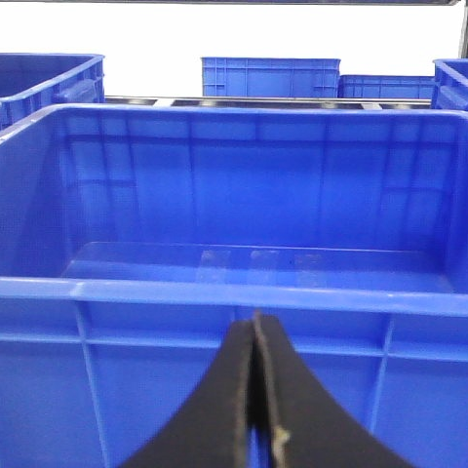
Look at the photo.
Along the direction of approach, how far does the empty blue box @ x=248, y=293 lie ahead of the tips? about 9.1 cm
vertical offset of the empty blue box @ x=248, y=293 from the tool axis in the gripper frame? 3.4 cm down
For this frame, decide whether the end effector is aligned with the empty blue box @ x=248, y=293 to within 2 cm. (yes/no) no
